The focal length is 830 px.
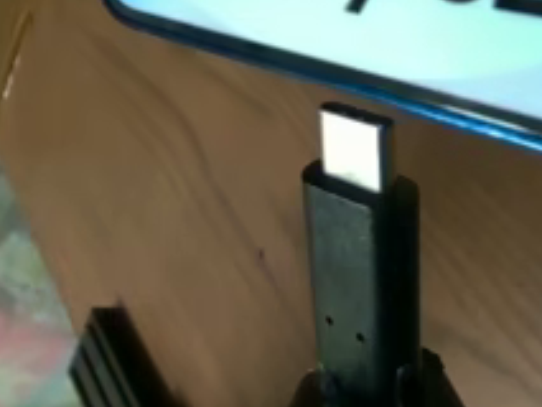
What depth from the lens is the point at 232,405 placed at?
494 mm

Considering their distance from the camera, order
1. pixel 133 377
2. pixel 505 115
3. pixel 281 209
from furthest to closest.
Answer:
pixel 133 377
pixel 281 209
pixel 505 115

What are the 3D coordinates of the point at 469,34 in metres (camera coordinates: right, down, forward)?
(0.016, -0.014, 0.065)

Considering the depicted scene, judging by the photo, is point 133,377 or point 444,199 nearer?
point 444,199

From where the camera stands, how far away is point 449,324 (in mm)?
366

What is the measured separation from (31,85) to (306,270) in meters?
0.469

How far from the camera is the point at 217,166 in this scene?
0.532 m

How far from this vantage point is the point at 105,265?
2.123 feet

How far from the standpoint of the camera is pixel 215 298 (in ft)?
1.708

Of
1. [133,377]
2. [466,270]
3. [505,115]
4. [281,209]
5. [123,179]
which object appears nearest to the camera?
[505,115]

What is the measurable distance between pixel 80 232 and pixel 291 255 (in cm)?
28.4

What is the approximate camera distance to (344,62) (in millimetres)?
74

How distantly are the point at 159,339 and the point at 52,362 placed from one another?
0.618 meters

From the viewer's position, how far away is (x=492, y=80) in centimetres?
6.4

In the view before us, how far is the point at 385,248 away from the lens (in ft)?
0.267

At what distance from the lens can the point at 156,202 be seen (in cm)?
59.3

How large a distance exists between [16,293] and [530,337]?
0.834 metres

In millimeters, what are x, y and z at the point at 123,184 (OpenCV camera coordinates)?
(-109, -15, 637)

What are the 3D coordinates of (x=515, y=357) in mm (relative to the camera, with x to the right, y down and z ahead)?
(100, 63, 335)

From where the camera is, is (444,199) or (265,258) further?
(265,258)

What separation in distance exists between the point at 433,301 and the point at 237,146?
18.7cm
